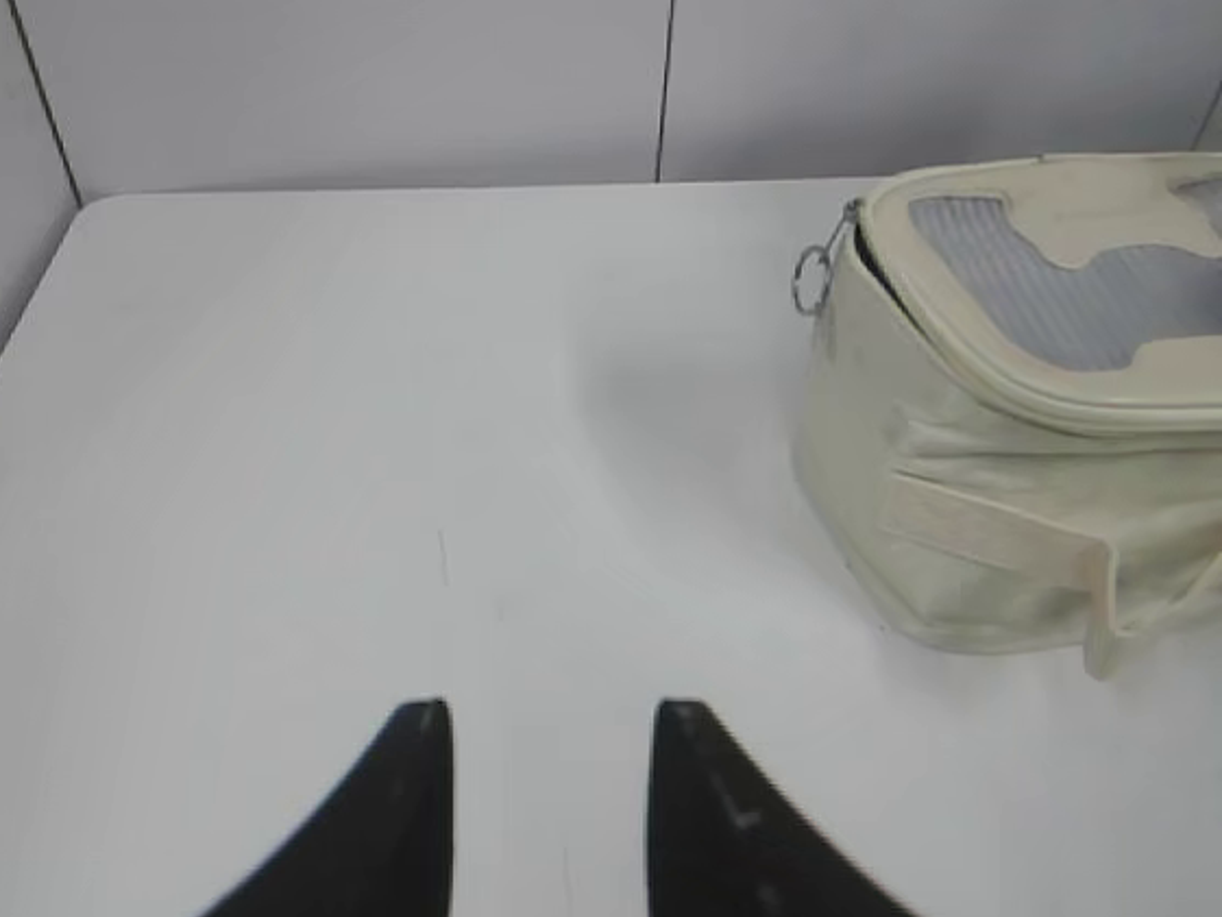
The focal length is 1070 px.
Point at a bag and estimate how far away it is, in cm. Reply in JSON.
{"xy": [1005, 473], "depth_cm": 39.2}
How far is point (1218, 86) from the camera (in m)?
0.752
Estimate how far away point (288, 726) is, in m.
0.423
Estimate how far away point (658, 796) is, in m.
0.107
